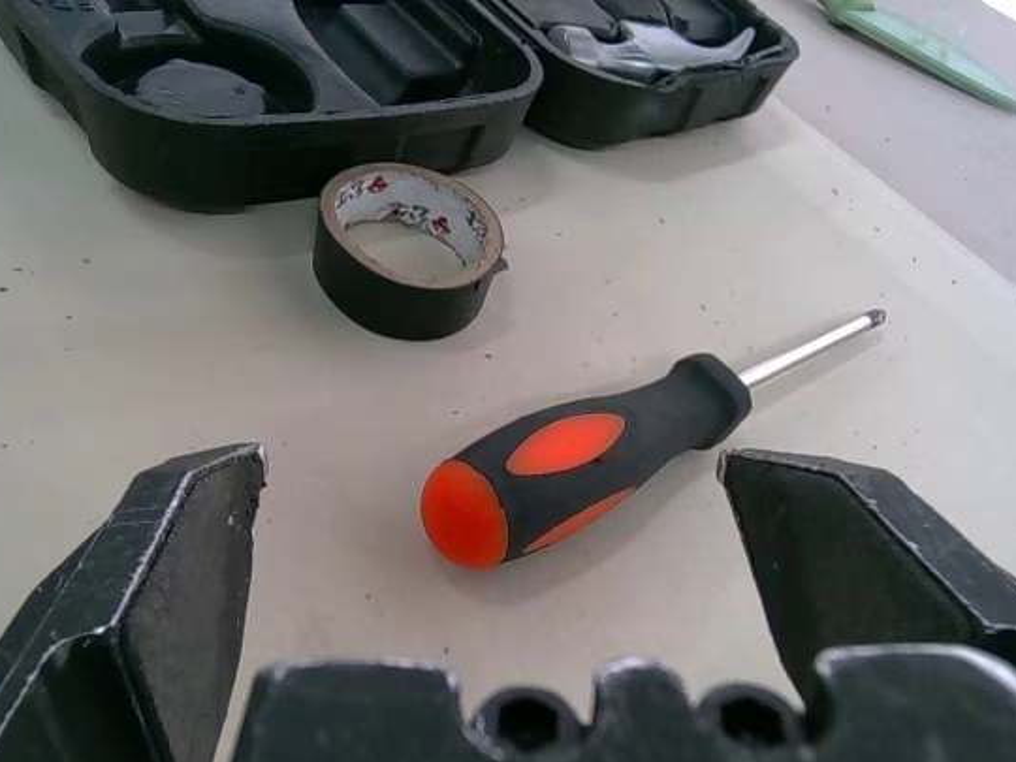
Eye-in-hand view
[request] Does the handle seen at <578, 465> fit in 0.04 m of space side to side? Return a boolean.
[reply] True
